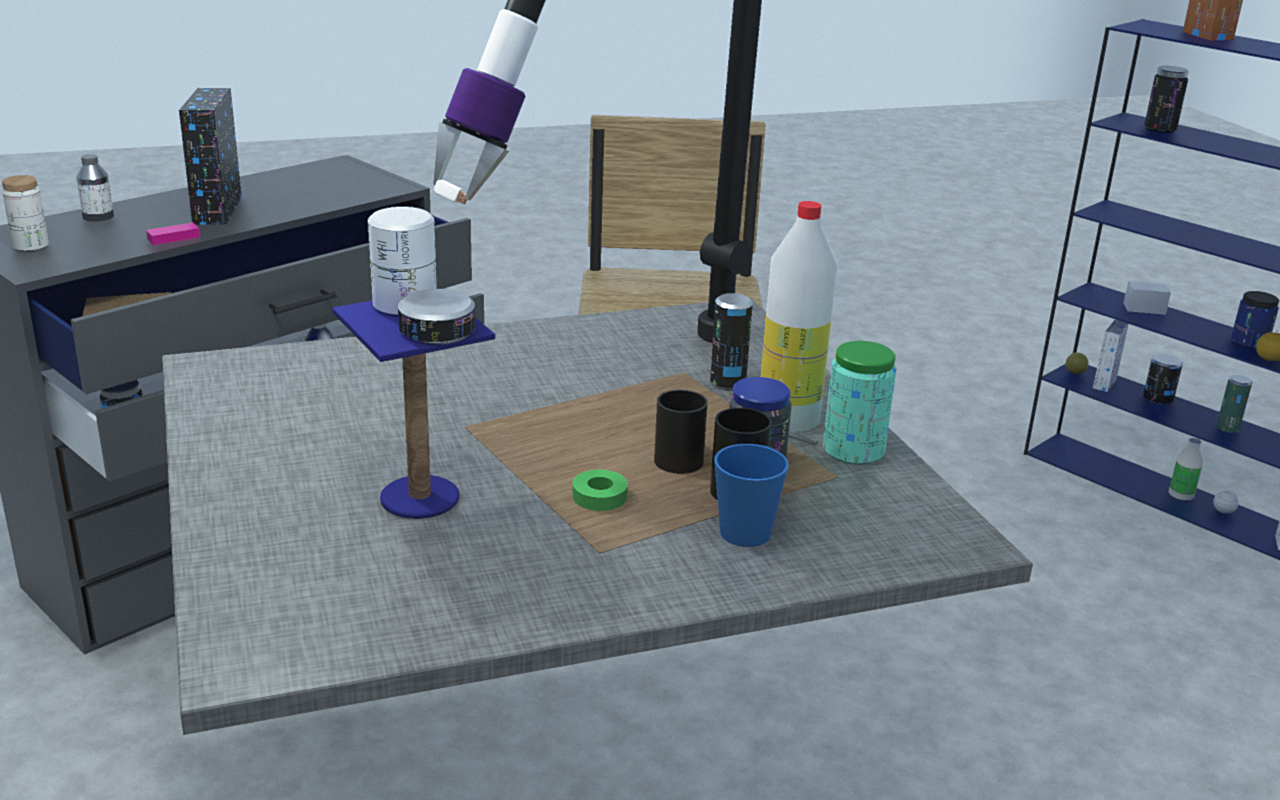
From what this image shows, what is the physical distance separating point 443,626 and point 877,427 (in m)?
0.640

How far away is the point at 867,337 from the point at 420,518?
2.788 meters

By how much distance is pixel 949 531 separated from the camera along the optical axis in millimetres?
1603

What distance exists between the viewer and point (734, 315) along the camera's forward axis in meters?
1.868

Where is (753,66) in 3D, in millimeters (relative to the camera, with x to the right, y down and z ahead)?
(163, -479, 1903)

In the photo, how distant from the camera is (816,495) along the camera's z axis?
1668 mm

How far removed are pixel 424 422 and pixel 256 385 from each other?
0.432 meters

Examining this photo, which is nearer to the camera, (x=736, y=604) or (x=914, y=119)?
(x=736, y=604)

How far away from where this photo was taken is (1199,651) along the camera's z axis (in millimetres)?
2772

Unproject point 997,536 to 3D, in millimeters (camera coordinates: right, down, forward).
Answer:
(431, 165, 1597)

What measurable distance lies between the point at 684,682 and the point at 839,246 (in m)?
2.640

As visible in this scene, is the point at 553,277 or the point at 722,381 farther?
the point at 553,277

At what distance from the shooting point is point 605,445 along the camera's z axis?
1761mm

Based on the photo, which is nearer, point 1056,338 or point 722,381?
point 722,381

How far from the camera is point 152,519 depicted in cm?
261.2

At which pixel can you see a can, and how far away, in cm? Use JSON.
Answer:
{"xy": [400, 255], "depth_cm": 148.5}

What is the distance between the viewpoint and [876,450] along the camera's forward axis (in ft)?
5.689

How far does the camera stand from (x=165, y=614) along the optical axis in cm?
271.3
